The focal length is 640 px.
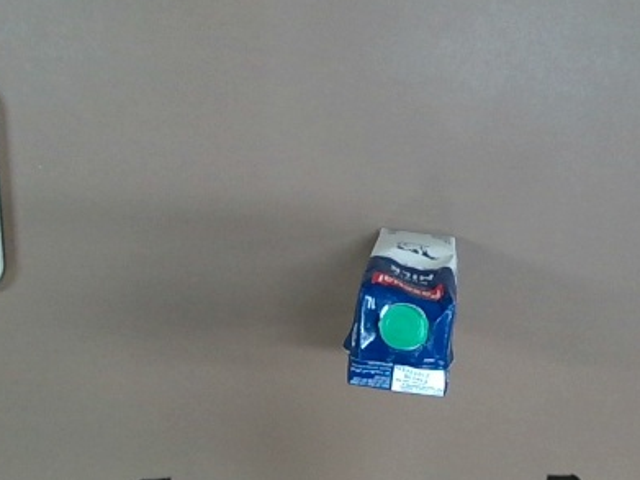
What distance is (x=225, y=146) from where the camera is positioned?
643 mm

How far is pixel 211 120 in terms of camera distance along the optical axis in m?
0.640

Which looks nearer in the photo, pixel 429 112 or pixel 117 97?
pixel 429 112

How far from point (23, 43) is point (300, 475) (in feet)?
1.715

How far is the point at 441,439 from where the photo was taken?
2.184 ft

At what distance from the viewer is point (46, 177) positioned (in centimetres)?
67.7

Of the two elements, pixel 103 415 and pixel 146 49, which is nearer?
pixel 146 49

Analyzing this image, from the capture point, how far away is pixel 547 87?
583mm

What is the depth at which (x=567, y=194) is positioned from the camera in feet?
1.961

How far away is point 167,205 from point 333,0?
25.9 cm

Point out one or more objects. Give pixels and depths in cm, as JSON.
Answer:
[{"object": "milk", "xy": [401, 326], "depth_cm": 44.0}]

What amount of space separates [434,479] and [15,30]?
623 millimetres

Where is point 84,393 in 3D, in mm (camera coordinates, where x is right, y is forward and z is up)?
(-253, 718, -168)

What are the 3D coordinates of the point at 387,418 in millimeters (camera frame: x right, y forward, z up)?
(72, 671, -191)

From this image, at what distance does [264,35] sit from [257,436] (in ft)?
1.365

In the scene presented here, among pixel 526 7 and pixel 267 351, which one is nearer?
pixel 526 7

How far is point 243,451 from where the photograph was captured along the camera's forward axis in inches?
27.68

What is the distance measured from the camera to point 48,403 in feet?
2.388
